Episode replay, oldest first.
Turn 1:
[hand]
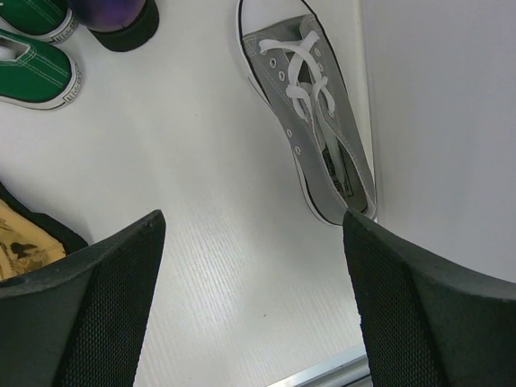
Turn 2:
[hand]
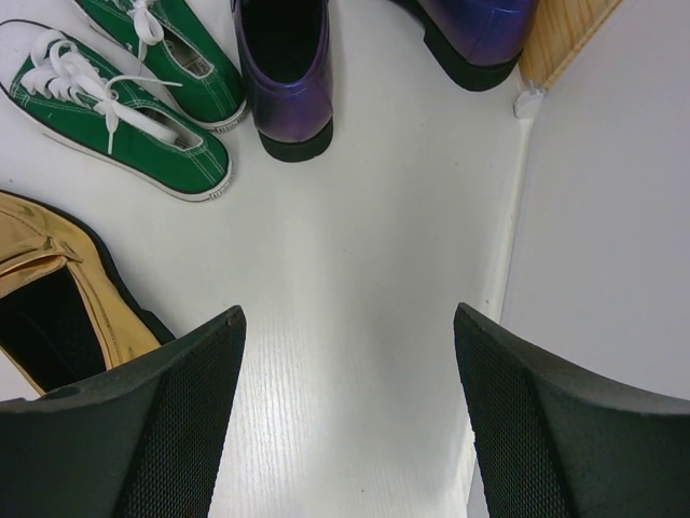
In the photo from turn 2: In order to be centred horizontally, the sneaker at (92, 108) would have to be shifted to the right.
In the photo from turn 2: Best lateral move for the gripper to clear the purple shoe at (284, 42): right.
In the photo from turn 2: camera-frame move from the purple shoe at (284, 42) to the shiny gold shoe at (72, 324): 0.18 meters left, 0.24 meters down and 0.00 meters back
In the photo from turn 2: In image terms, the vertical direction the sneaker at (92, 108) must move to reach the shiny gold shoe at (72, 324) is down.
